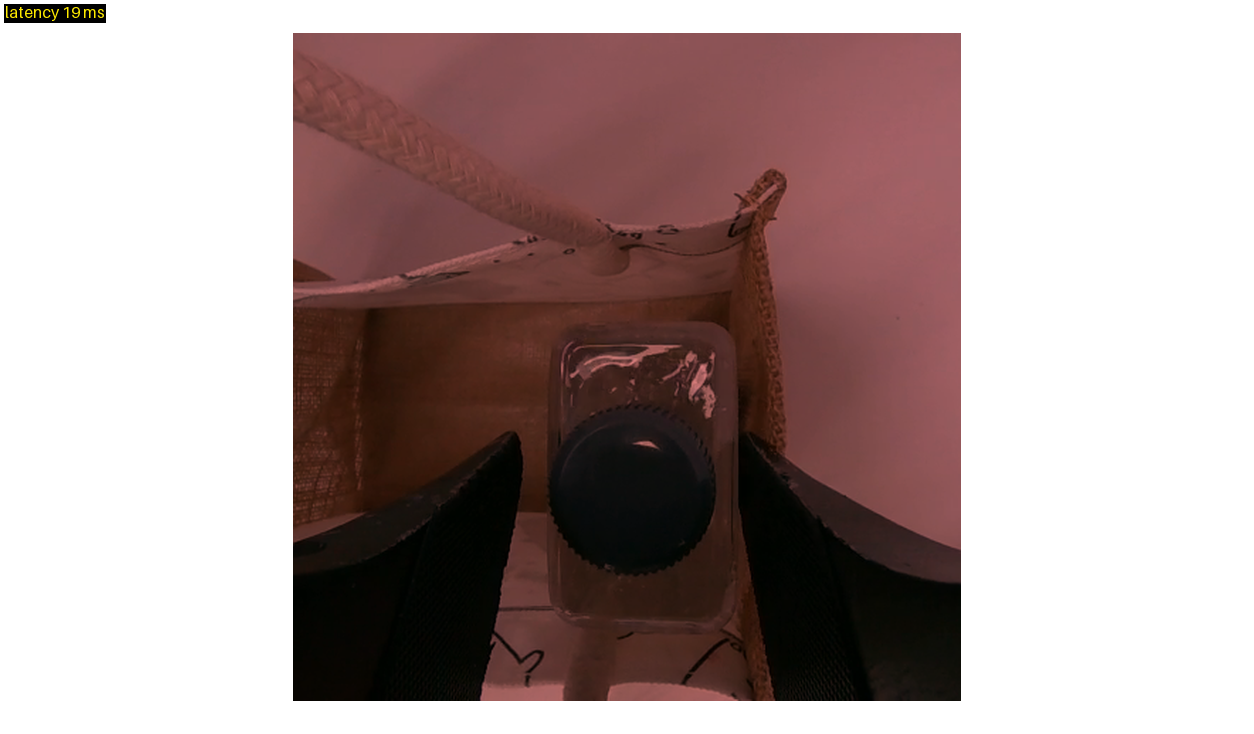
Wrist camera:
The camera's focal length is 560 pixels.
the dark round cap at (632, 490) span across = 3 centimetres
